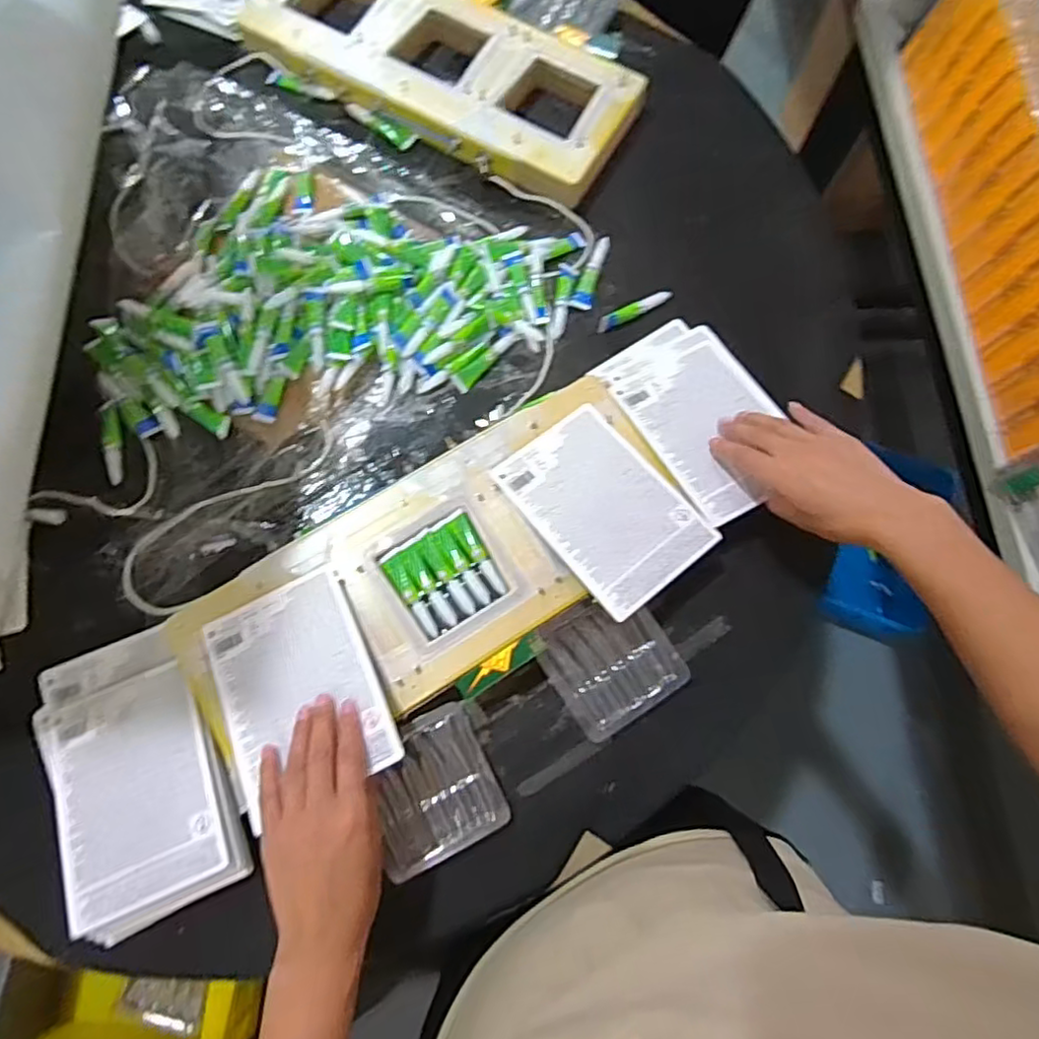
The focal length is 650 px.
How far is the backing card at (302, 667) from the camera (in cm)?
49.3
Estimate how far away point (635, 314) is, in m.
0.64
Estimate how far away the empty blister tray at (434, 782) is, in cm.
52.0
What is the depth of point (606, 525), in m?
0.55
